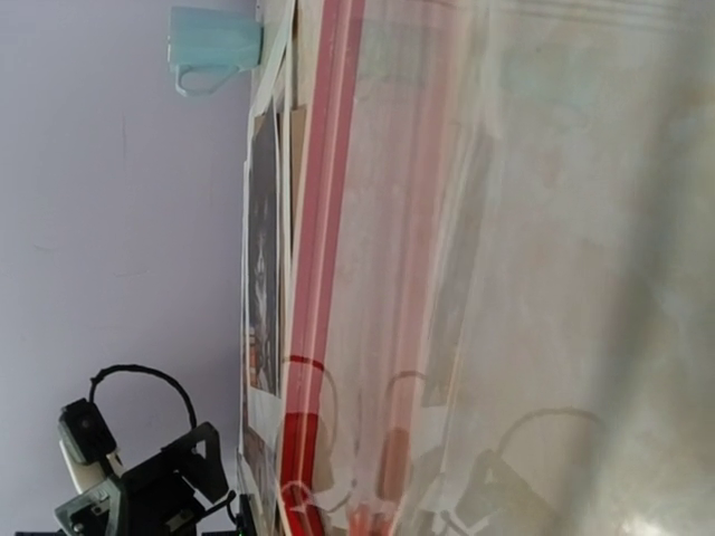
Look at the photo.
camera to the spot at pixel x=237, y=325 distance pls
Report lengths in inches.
It's 33.2 inches away.
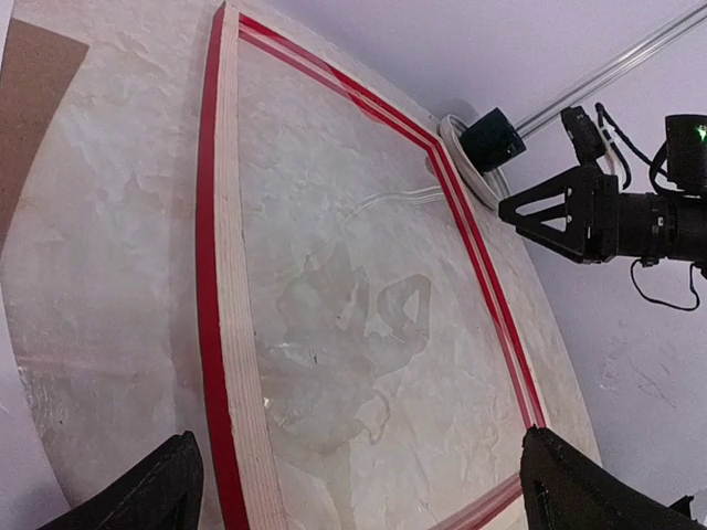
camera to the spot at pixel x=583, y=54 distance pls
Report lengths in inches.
It's 23.1 inches away.
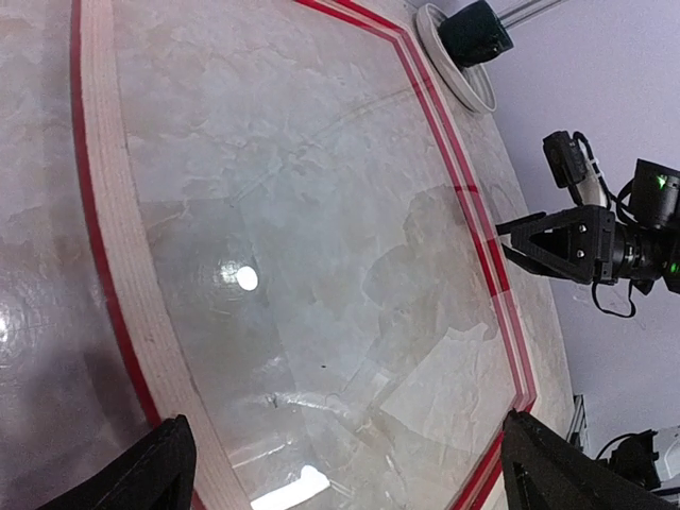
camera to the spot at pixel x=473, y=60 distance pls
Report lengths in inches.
It's 18.5 inches away.
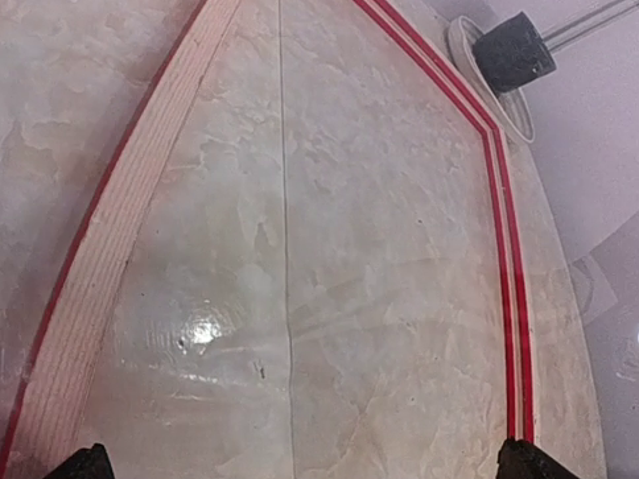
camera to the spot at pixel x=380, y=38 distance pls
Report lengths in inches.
It's 14.8 inches away.
